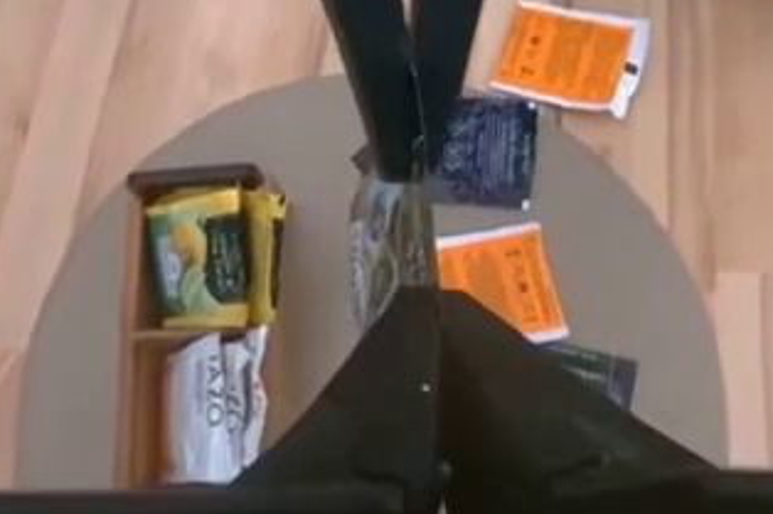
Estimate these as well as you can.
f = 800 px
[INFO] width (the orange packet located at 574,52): 80 mm.
